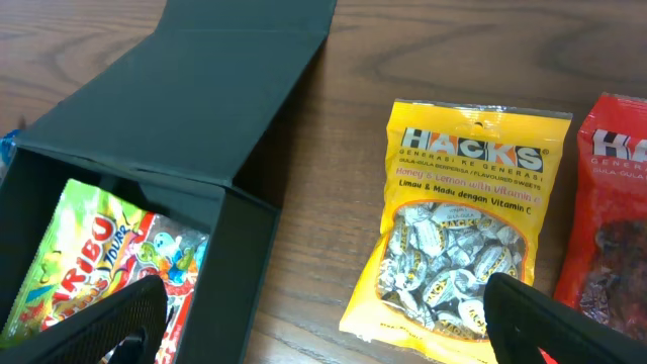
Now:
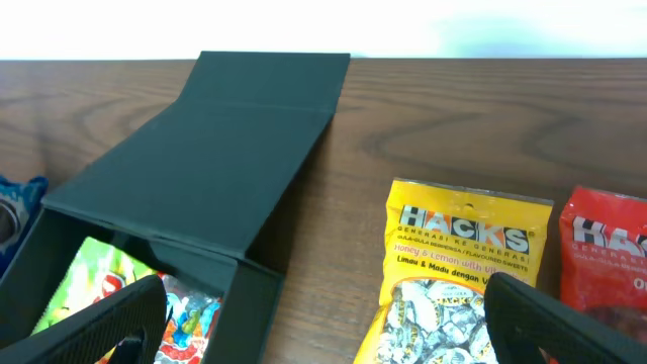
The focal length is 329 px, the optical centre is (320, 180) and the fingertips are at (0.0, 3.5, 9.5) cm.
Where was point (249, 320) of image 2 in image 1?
[243, 252]
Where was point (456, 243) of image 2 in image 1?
[463, 163]
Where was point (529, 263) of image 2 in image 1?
[542, 181]
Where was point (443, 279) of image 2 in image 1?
[448, 201]
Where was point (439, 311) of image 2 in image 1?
[444, 235]
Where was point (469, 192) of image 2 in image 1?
[478, 110]
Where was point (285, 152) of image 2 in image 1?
[274, 76]
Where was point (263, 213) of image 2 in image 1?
[251, 139]
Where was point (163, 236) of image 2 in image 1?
[144, 168]
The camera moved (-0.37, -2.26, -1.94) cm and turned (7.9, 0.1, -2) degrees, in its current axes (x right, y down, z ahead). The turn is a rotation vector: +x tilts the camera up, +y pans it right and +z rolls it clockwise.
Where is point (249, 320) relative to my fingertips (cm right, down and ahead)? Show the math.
Same point in image 1: (243, 252)
Lens distortion: small
Without the rotation = (243, 252) rotated by (-7.9, -0.1, 2) degrees = (236, 298)
Shift in y = 298 - 320 = -22 px
Pixels from centre = 298 - 180 = 118 px
Depth = (focal length * move down - pixels from centre * move ahead) / shift = (329 * (-2.26) - 118 * (-1.94)) / (-22) = (-743.54 - (-228.92)) / (-22) = -514.62 / (-22) = 23.4 cm
Right of the camera = (x - centre x) * depth / focal length = (249 - 320) * 23.4 / 329 = -5.0 cm
Down from the camera = (y - centre y) * depth / focal length = (320 - 180) * 23.4 / 329 = 10.0 cm
Offset = (right, down, depth) - fingertips = (-5.0, 10.0, 23.4) - (0.0, 3.5, 9.5) = (-5.0, 6.5, 13.9) cm
Between the fingers? no
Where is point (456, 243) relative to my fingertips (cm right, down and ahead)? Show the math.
Same point in image 1: (463, 163)
Lens distortion: small
Without the rotation = (463, 163) rotated by (-7.9, -0.1, 2) degrees = (463, 213)
Shift in y = 213 - 243 = -30 px
Pixels from centre = 213 - 180 = 33 px
Depth = (focal length * move down - pixels from centre * move ahead) / shift = (329 * (-2.26) - 33 * (-1.94)) / (-30) = (-743.54 - (-64.02)) / (-30) = -679.52 / (-30) = 22.7 cm
Right of the camera = (x - centre x) * depth / focal length = (456 - 320) * 22.7 / 329 = 9.4 cm
Down from the camera = (y - centre y) * depth / focal length = (243 - 180) * 22.7 / 329 = 4.3 cm
Offset = (right, down, depth) - fingertips = (9.4, 4.3, 22.7) - (0.0, 3.5, 9.5) = (9.4, 0.8, 13.2) cm
Between the fingers? no
